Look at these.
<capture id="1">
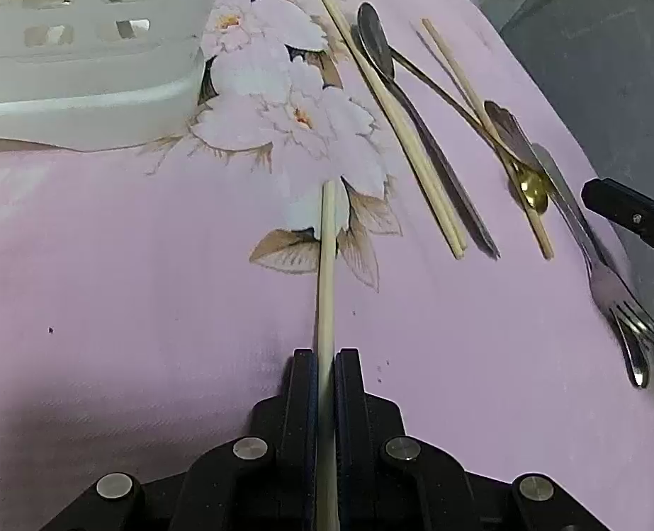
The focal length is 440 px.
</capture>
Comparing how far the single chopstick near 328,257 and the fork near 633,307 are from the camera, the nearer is the single chopstick.
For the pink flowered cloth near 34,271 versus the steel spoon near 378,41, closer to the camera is the pink flowered cloth.
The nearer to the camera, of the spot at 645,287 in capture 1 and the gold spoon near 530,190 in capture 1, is the gold spoon near 530,190 in capture 1.
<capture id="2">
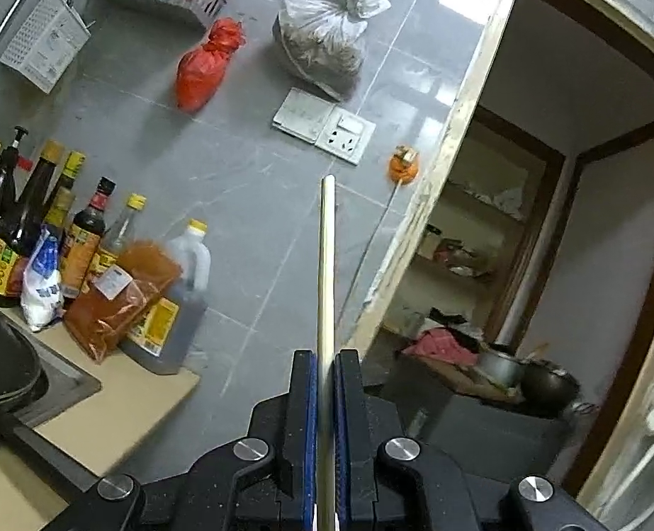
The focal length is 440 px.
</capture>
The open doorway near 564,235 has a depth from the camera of one thousand eight hundred forty-five millimetres.
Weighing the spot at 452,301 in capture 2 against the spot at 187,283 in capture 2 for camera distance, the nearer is the spot at 187,283 in capture 2.
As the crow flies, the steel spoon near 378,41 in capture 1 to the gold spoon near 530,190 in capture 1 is one hundred twenty-four millimetres.
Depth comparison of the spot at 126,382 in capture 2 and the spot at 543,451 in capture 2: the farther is the spot at 543,451 in capture 2.
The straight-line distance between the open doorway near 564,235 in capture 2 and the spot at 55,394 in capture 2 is two thousand forty-five millimetres.
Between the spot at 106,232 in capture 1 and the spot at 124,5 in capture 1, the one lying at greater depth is the spot at 106,232 in capture 1.
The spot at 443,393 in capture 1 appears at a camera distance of one hundred forty-nine millimetres.
